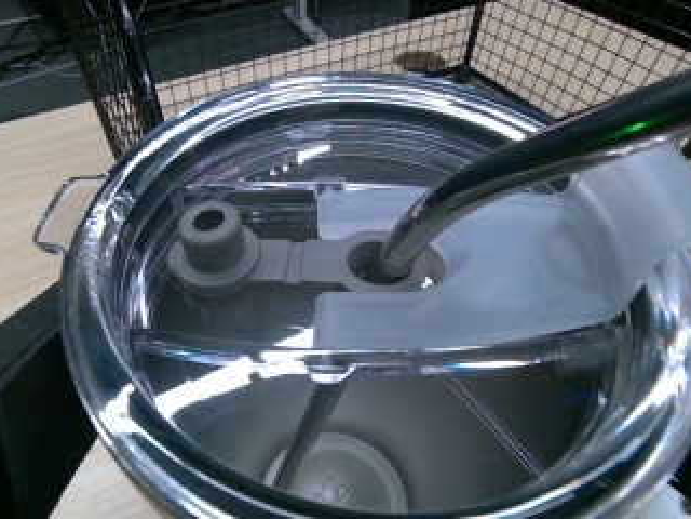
Find the distance between the point at (52, 50) and the point at (348, 152). (in cm)
=> 222.1
What is the Euclidean distance between the point at (16, 150) and the point at (517, 81)? (in cm)
=> 43.4
From where this photo was taken, how far away is the point at (348, 152)? (in cm)
=> 12.2
How far back from the lens is the point at (16, 150)? (in cm)
=> 34.2
How far from the camera would you say the point at (517, 81) is? (in cm)
=> 44.5
Is it the point at (245, 42) or the point at (638, 40) that's closer to the camera?
=> point at (638, 40)
